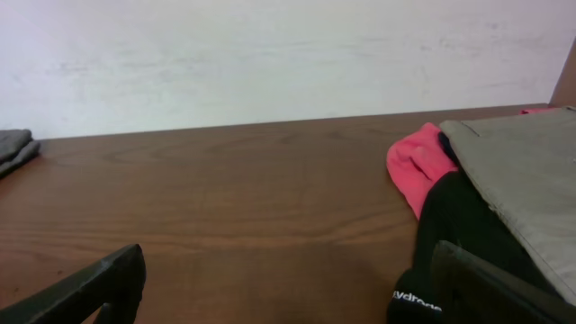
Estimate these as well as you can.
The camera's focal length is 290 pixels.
How far apart sideways are the gripper tips and the black garment @ [459, 224], and in what direction? (in inches) A rough figure will do. -> 8 inches to the right
If the end effector travels 10 inches straight along where it's pointed, does it stop short of the black garment @ [459, 224]? -> no
